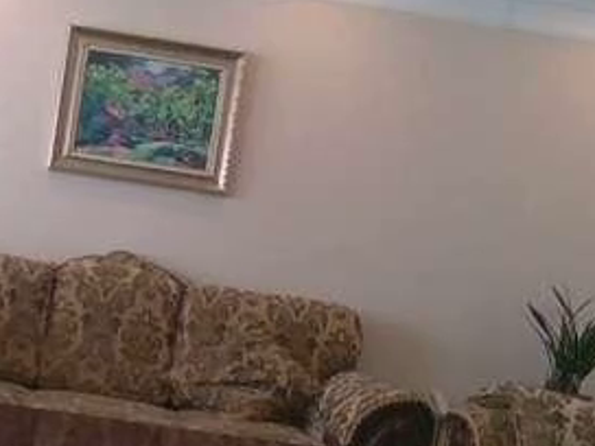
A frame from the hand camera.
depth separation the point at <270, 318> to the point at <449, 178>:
0.53 m.
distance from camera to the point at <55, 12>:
3.73 m.
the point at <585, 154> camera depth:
4.18 m.
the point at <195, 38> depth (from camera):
3.85 m.
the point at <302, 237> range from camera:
3.88 m.
